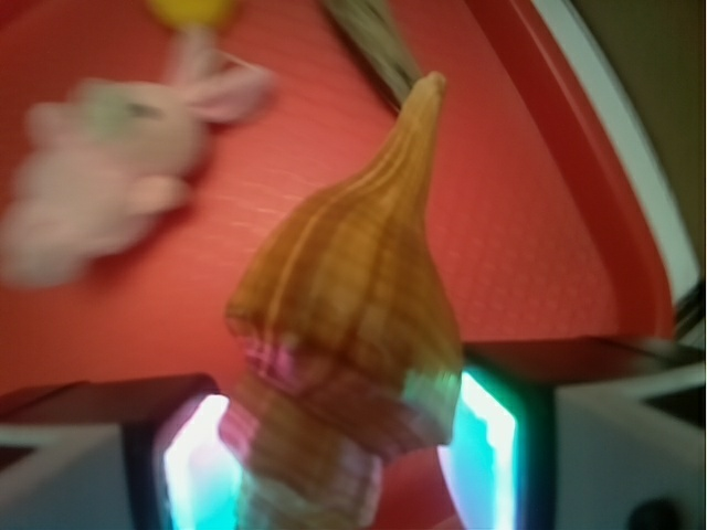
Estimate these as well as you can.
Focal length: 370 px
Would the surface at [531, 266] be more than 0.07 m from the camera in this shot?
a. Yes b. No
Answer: a.
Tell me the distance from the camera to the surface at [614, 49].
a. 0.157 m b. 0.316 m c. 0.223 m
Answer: a.
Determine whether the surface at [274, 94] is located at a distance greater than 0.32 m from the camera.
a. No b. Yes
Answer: a.
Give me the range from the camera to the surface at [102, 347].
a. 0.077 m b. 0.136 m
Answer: b.
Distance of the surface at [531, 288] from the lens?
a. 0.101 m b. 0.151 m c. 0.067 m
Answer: b.
